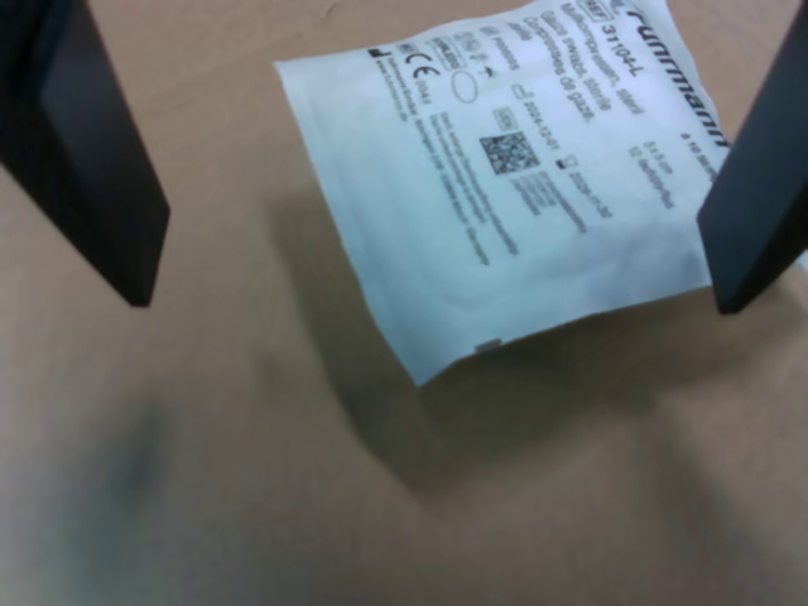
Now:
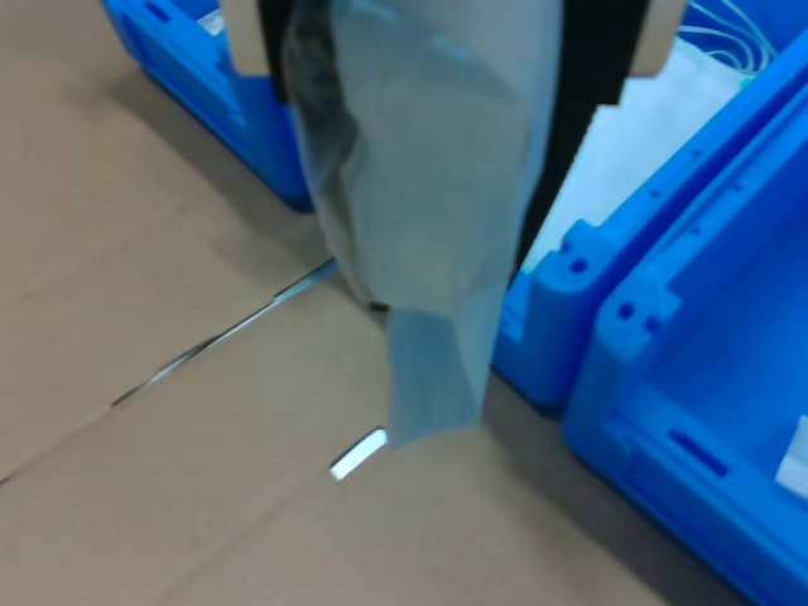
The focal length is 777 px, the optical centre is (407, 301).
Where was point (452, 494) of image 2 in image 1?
out of view
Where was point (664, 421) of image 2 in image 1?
out of view
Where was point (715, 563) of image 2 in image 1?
out of view
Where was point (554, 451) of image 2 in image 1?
out of view
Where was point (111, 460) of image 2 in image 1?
out of view
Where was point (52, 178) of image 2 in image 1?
out of view
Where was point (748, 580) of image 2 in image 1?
out of view
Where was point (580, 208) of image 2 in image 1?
out of view
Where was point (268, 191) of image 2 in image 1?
out of view
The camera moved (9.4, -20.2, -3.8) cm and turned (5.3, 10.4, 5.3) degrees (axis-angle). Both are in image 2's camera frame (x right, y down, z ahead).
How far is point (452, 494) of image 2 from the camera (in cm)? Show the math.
Match in image 1: out of view, so can't triangulate
Depth by eye ≈ 29.8 cm
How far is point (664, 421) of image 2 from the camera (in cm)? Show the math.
Match in image 1: out of view, so can't triangulate
Depth by eye ≈ 26.1 cm
